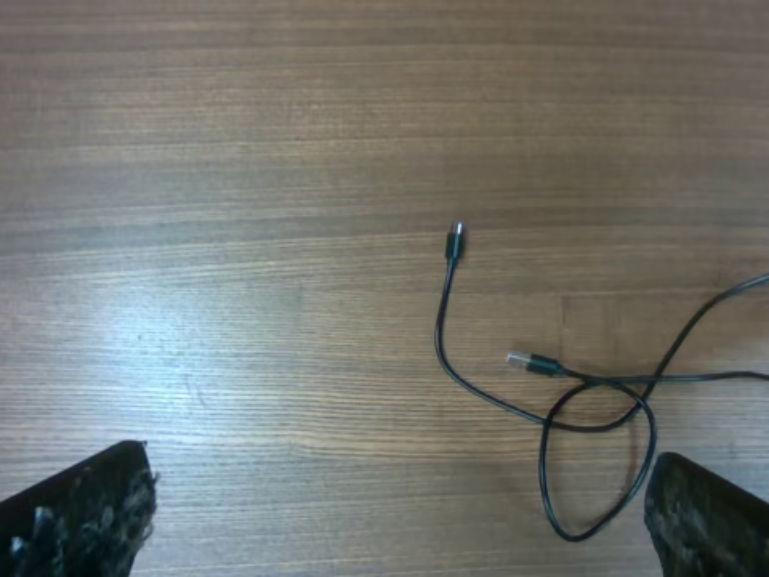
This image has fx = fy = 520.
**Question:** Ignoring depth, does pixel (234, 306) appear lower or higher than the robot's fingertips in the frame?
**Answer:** Pixel (234, 306) is higher in the frame.

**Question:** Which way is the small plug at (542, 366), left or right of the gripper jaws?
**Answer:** The small plug at (542, 366)? right.

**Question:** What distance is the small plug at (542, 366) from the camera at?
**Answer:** 316 millimetres, roughly.

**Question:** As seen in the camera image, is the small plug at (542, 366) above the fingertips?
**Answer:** Yes.

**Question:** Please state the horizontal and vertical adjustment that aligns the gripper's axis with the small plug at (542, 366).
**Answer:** It's 83 millimetres right and 109 millimetres down.

